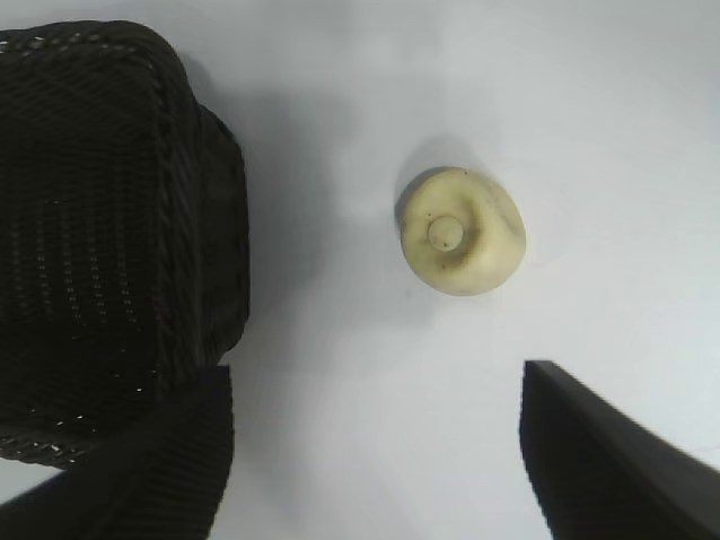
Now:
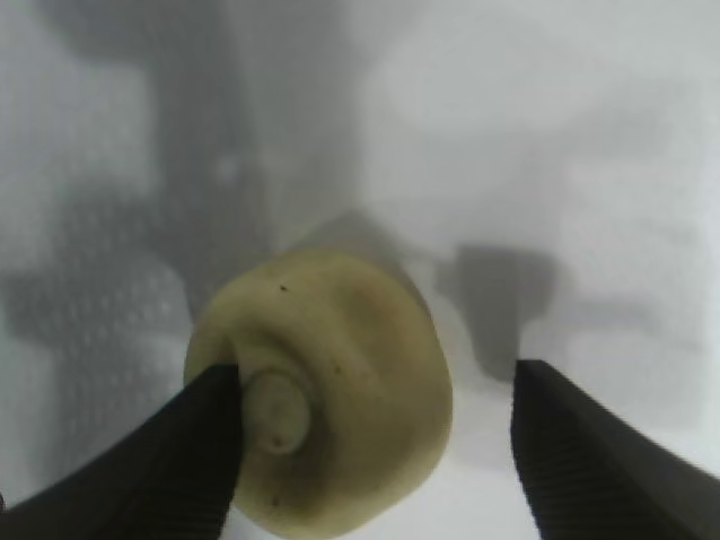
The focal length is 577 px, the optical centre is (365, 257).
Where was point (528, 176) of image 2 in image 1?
[573, 156]
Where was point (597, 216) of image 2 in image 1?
[604, 176]
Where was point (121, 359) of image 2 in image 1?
[344, 232]
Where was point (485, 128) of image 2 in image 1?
[555, 131]
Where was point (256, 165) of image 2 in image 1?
[438, 139]
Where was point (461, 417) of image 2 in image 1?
[524, 273]
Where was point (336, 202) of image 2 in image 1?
[476, 160]
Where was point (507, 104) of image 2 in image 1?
[567, 121]
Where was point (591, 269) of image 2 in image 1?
[599, 202]
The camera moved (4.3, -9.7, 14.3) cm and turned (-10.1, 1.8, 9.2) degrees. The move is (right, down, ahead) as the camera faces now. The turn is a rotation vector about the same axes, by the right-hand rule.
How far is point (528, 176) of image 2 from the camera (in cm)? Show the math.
In image 1: (573, 156)
Lens distortion: small
With the camera's turn undone = (573, 156) rotated by (10.1, -1.8, -9.2) degrees = (535, 16)
Parallax in y = 16 - 176 = -160 px
Pixels from centre = 16 - 257 = -241 px
Depth = (focal length * move down - pixels from centre * move ahead) / parallax = (577 * (-9.7) - (-241) * 14.3) / (-160) = (-5596.9 - (-3446.3)) / (-160) = -2150.6 / (-160) = 13.4 cm
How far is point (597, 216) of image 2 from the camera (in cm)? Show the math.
In image 1: (604, 176)
Lens distortion: small
With the camera's turn undone = (604, 176) rotated by (10.1, -1.8, -9.2) degrees = (569, 33)
Parallax in y = 33 - 216 = -183 px
Pixels from centre = 33 - 257 = -224 px
Depth = (focal length * move down - pixels from centre * move ahead) / parallax = (577 * (-9.7) - (-224) * 14.3) / (-183) = (-5596.9 - (-3203.2)) / (-183) = -2393.7 / (-183) = 13.1 cm
